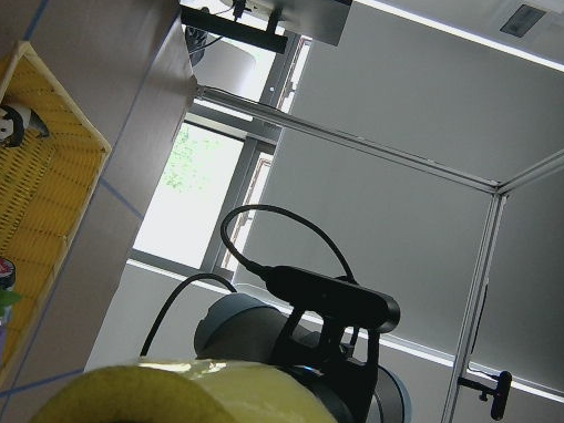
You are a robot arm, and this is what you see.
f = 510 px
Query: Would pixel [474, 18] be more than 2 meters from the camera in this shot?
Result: Yep
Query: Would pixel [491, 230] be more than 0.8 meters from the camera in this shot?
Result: Yep
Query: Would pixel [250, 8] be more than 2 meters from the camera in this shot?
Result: Nope
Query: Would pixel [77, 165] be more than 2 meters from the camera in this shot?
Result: Nope
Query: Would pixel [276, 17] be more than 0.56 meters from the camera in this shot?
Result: Yep
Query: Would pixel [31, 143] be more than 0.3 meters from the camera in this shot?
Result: Yep
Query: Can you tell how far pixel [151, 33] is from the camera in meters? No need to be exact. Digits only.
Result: 0.99
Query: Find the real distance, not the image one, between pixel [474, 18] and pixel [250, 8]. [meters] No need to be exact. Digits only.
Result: 1.71
